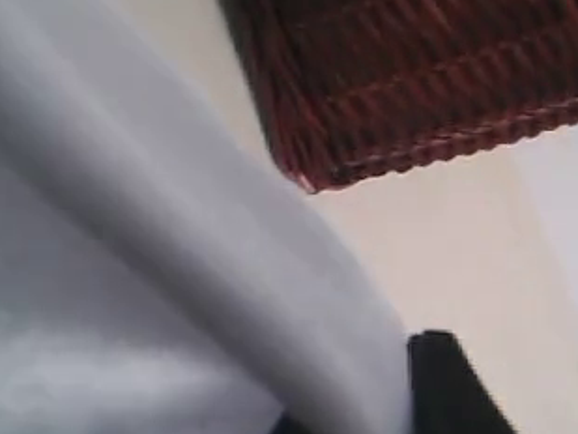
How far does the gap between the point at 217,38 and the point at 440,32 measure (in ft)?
0.452

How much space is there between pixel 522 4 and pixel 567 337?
45.0cm

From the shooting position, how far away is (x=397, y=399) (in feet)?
0.325

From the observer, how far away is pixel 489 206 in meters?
0.748

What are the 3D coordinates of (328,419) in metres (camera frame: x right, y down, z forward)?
(0.004, 0.020, 0.094)

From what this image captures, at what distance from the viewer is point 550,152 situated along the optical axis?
0.771 meters

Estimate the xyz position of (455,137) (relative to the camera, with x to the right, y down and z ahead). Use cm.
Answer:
(9.0, -4.3, 49.5)

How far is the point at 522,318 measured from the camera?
755 mm

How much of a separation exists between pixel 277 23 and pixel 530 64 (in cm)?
15.5

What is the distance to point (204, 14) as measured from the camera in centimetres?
53.1

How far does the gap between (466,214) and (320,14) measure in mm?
268

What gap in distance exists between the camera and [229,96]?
537mm

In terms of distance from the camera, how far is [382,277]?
0.618 metres

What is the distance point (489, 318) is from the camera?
714 mm

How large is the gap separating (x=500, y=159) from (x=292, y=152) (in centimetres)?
29.2

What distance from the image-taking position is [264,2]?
20.85 inches

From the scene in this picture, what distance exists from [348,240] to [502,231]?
0.689 feet

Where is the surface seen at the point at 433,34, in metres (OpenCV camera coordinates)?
(0.075, -0.095, 0.471)
